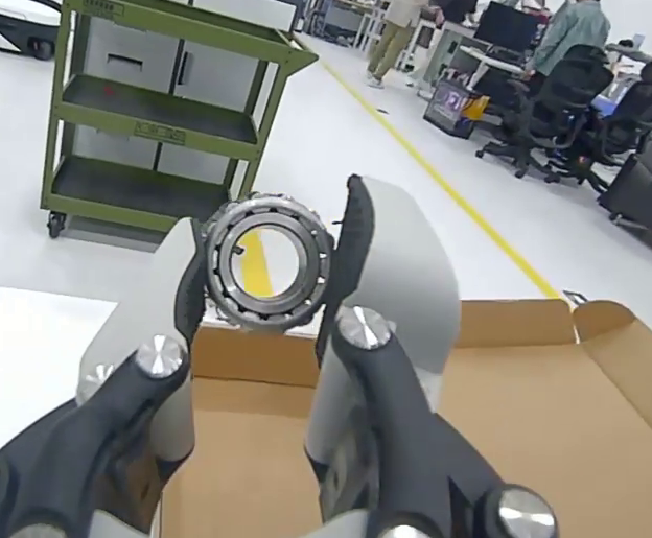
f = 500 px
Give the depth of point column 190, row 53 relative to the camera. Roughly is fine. around 58 in
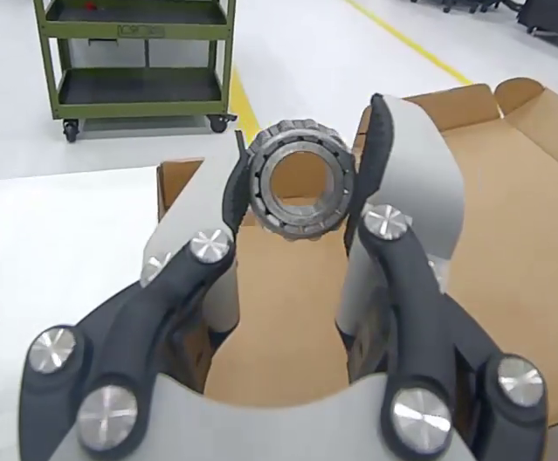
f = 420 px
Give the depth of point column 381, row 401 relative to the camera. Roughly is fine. around 3 in
